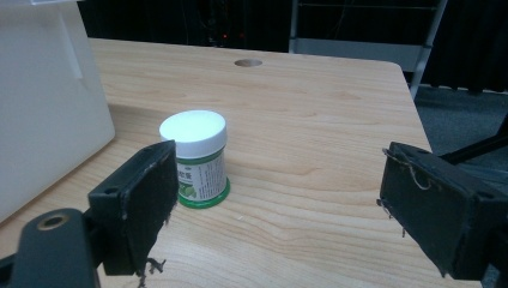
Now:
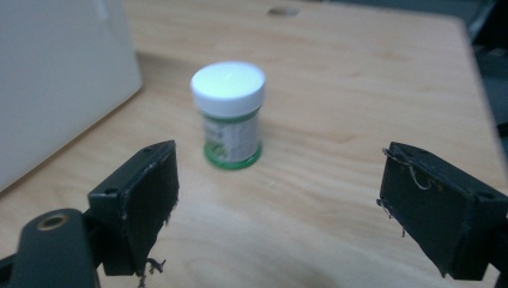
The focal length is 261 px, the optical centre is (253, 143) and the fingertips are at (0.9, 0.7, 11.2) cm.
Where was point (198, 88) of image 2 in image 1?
[166, 133]
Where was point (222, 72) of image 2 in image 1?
[188, 118]
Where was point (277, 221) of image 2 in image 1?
[245, 253]
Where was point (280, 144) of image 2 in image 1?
[246, 181]
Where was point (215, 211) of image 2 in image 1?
[185, 249]
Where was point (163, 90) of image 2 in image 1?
[135, 139]
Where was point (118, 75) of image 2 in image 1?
[90, 126]
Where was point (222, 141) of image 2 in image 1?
[190, 181]
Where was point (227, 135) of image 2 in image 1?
[195, 175]
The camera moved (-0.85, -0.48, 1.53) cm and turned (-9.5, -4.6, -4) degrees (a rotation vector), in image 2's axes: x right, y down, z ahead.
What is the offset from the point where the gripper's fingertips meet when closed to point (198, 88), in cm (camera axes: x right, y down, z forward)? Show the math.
Same point in image 1: (166, 133)
Lens distortion: small
With the camera's turn undone = (166, 133) rotated by (9.5, 4.6, 4) degrees = (190, 84)
Parallax in x = 190 - 198 = -8 px, too small to triangulate
Estimated depth ≈ 13.6 cm
Right of the camera = (x - centre x) · depth / focal length = (198 - 253) · 13.6 / 261 = -2.9 cm
Down from the camera = (y - centre y) · depth / focal length = (88 - 143) · 13.6 / 261 = -2.9 cm
Offset = (right, down, depth) - fingertips = (-2.9, -2.9, 13.6) - (0.9, 0.7, 11.2) = (-3.8, -3.6, 2.4) cm
Is that point where the fingertips would close? no
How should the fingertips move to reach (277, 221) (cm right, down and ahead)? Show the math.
Same point in image 1: (245, 253)
Lens distortion: small
With the camera's turn undone = (245, 253) rotated by (9.5, 4.6, 4) degrees = (260, 205)
Parallax in x = 260 - 277 = -17 px
Pixels from centre = 260 - 253 = 7 px
Depth = (focal length · move right - pixels from centre · move ahead) / parallax = (261 · (-0.85) - 7 · 1.53) / (-17) = (-221.85 - 10.71) / (-17) = -232.56 / (-17) = 13.7 cm
Right of the camera = (x - centre x) · depth / focal length = (277 - 253) · 13.7 / 261 = 1.3 cm
Down from the camera = (y - centre y) · depth / focal length = (221 - 143) · 13.7 / 261 = 4.1 cm
Offset = (right, down, depth) - fingertips = (1.3, 4.1, 13.7) - (0.9, 0.7, 11.2) = (0.4, 3.4, 2.5) cm
Is that point where the fingertips would close? no
